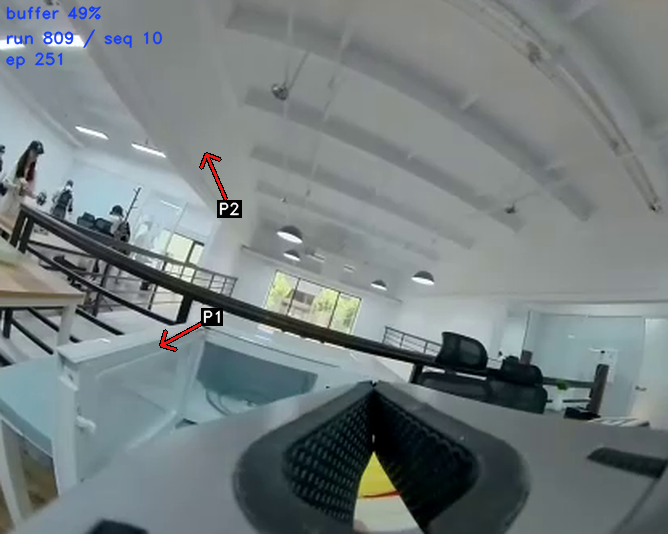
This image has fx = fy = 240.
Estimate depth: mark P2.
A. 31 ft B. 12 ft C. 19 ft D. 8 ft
B
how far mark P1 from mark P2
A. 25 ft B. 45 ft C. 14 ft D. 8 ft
C
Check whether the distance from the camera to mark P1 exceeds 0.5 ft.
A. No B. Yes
B
